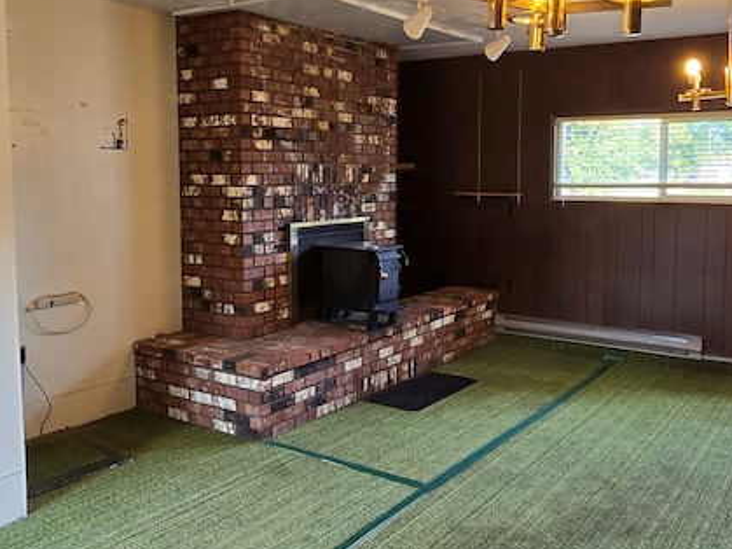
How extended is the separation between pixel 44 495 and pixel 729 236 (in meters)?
4.94

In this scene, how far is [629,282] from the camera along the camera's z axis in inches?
234

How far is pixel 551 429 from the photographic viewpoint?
14.1ft

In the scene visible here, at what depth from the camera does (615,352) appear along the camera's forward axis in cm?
603

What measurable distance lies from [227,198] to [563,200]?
3.03 meters

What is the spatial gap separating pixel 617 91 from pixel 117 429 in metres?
4.53

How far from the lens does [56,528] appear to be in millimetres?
3188

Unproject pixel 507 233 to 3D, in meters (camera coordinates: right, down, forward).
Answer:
(1.31, -0.38, 6.55)

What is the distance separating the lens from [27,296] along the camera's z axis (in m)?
4.17

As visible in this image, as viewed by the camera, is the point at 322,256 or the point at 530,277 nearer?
the point at 322,256

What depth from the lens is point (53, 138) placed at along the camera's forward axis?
4.20 meters

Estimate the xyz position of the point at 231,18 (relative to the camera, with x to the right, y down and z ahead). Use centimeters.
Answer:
(-87, -165, 454)

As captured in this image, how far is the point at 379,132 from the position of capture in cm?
586

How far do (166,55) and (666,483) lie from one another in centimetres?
397

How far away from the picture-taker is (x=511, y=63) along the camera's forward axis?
20.8ft

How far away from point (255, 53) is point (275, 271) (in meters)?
1.47

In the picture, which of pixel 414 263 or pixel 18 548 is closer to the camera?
pixel 18 548

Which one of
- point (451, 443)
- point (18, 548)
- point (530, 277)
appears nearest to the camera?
point (18, 548)

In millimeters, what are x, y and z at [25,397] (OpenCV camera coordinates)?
(-1938, 694, 4206)

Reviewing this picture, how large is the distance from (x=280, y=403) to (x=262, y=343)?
0.54 m

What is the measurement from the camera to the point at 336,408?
4.64 metres

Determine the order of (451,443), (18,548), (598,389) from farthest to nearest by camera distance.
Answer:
(598,389)
(451,443)
(18,548)

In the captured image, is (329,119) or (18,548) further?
(329,119)
